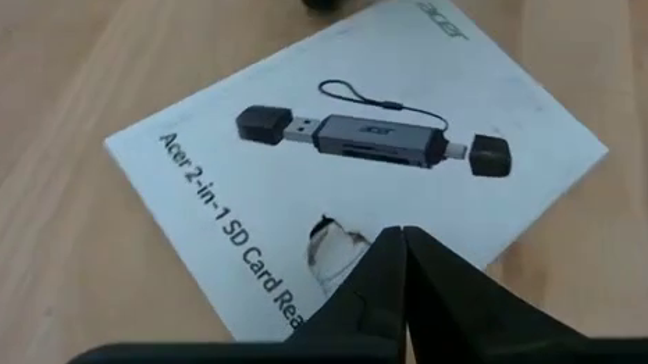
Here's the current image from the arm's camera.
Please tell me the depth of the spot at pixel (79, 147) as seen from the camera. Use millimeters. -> 124
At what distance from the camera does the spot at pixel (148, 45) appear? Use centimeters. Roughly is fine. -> 14
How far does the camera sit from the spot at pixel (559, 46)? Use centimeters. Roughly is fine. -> 15
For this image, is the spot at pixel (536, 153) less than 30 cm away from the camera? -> yes
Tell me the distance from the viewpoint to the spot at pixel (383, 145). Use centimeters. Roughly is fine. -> 13
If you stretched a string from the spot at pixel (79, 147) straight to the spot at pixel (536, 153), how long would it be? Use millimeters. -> 130
